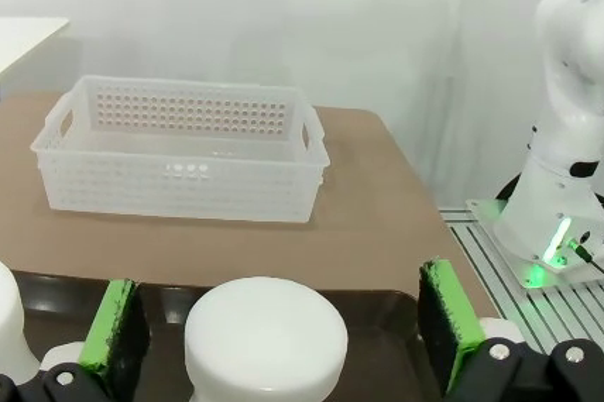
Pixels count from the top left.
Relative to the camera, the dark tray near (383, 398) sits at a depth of 31.7 centimetres.
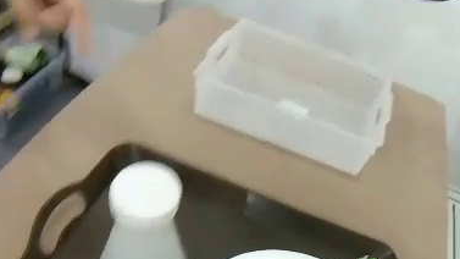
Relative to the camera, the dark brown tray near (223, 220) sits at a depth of 53.3 centimetres.
